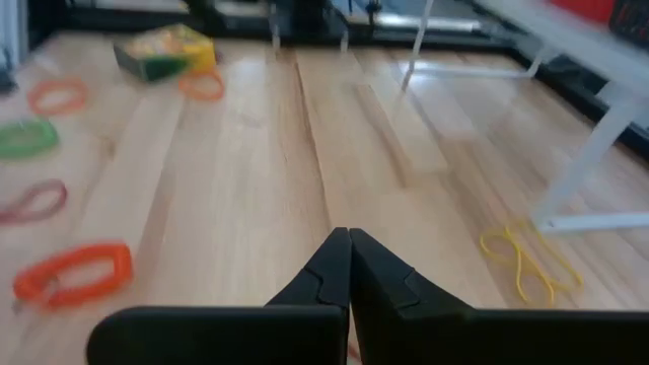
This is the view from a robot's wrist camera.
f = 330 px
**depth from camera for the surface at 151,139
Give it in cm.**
31.3

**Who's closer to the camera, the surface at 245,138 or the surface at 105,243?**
surface at 105,243

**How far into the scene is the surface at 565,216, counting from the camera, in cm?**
29.4

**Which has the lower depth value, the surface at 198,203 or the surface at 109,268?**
surface at 109,268

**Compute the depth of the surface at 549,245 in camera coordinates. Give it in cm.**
26.9

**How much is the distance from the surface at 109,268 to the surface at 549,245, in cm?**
33.1

